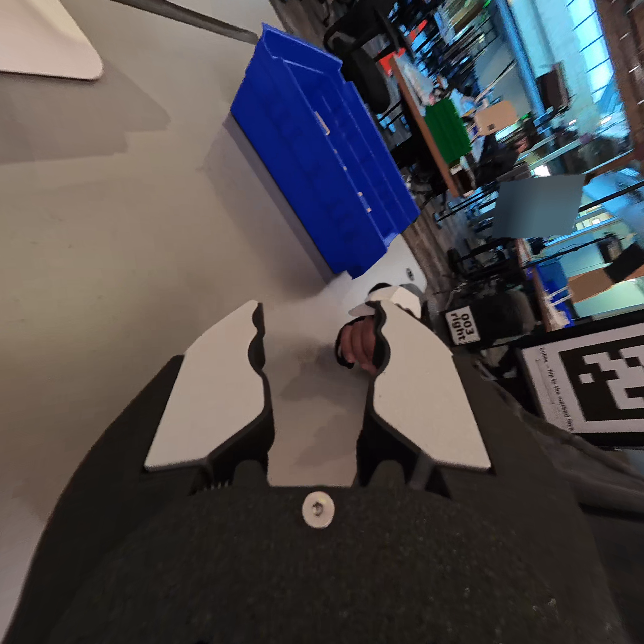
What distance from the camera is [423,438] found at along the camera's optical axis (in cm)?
6.5

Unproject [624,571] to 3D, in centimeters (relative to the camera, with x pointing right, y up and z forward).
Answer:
(31.4, -25.8, 28.0)

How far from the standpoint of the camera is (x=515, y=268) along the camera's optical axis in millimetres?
3136

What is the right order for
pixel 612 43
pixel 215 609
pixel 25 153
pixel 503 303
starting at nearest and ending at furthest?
pixel 215 609 → pixel 25 153 → pixel 503 303 → pixel 612 43

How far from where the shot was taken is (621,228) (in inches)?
174.39

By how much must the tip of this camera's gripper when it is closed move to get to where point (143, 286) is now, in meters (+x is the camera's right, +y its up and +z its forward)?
(-0.149, 0.020, 0.084)

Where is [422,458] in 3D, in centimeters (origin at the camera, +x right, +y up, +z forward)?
(2.3, -3.1, 6.2)

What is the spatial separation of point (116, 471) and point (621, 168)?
7428 millimetres

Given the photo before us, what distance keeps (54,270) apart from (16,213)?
43 mm

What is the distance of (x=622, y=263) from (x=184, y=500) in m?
2.778

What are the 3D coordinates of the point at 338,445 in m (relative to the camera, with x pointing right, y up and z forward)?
(0.020, -0.150, 0.329)

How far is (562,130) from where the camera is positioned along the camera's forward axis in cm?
458.1

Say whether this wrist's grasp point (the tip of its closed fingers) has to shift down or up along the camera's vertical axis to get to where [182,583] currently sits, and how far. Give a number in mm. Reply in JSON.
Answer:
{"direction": "down", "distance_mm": 49}

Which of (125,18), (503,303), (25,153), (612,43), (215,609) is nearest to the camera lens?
(215,609)

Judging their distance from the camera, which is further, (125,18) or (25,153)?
(125,18)

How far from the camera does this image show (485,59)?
4.467 meters

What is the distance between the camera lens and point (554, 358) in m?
0.628

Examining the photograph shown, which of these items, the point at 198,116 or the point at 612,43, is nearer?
the point at 198,116

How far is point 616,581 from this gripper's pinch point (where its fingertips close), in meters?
0.430

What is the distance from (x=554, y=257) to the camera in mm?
2728

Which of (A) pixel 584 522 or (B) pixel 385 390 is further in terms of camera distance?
(B) pixel 385 390

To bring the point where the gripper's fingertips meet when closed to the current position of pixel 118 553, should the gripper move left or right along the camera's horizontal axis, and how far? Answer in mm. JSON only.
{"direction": "left", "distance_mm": 32}

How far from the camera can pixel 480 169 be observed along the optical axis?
246.4cm

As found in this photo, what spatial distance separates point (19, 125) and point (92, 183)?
0.168 ft

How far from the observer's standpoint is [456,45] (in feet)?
8.371

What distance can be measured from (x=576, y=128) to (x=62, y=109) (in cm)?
731.5

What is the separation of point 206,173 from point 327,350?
0.255 meters
